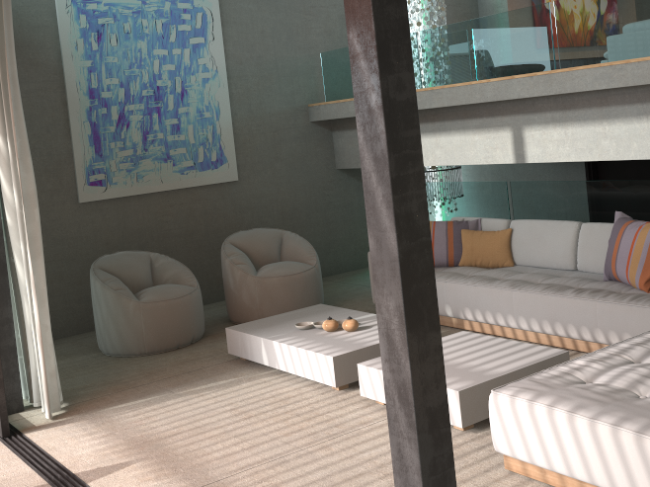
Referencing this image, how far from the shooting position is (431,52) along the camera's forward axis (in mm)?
8268

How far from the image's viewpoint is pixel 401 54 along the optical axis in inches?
90.0

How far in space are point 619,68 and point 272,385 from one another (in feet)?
11.2

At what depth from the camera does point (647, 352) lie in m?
4.53

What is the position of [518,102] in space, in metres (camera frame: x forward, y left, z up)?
(7.59, -1.71, 1.24)

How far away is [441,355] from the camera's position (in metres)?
2.41

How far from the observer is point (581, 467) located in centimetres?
382

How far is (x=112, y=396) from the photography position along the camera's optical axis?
627cm

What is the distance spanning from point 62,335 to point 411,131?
669 cm

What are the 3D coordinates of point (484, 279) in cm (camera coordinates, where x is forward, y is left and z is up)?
(681, -124, -27)

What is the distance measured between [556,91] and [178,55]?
3928mm

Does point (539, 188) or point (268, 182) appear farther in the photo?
point (268, 182)

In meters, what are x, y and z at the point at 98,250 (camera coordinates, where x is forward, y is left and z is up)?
(8.48, 2.18, -0.06)

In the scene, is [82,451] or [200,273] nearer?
[82,451]

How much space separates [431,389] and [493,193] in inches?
258

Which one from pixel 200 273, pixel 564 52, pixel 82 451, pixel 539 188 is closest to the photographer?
pixel 82 451

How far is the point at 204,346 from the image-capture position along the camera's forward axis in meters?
7.41

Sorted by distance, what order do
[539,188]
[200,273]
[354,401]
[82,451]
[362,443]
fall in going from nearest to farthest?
[362,443] < [82,451] < [354,401] < [539,188] < [200,273]

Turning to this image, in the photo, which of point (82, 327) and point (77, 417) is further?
point (82, 327)

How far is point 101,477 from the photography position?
4800 mm

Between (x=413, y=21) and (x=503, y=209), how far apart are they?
2660 millimetres

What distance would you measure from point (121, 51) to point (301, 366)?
160 inches

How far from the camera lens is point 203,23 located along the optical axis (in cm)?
893
